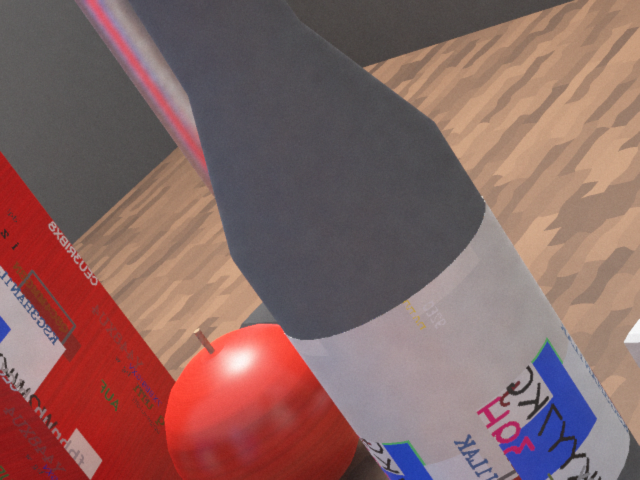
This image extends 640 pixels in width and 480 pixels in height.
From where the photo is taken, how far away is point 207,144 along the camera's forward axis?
1.094ft

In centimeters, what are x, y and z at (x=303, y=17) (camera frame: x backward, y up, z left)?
(-100.6, 15.8, 1.2)

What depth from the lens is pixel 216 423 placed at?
1.610 feet

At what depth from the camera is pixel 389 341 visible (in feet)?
1.088

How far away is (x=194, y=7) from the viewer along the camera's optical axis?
0.317 meters

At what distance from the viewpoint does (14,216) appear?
0.539 m

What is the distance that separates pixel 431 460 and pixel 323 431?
5.96 inches

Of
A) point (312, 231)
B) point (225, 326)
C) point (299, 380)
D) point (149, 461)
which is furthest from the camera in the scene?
point (225, 326)

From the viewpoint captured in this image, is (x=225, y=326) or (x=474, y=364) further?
(x=225, y=326)

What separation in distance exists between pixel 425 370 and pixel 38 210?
0.259 meters

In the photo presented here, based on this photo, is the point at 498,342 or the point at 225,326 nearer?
the point at 498,342

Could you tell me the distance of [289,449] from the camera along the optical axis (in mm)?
489

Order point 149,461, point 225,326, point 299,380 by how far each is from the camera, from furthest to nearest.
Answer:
point 225,326, point 149,461, point 299,380

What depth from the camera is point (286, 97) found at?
0.321 m

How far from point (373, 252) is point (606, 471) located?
87 mm

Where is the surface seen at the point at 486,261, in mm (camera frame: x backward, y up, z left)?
(-337, -5, -40)

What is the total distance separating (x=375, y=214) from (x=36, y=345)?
23.8 cm

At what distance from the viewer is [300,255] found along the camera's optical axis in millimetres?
325

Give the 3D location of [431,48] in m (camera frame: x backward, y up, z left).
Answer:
(-0.943, 0.127, -0.074)

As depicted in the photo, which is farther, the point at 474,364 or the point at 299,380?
the point at 299,380

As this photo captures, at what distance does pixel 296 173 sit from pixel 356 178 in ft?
0.045

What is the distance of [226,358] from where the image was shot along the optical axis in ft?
1.651

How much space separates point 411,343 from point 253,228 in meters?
0.046
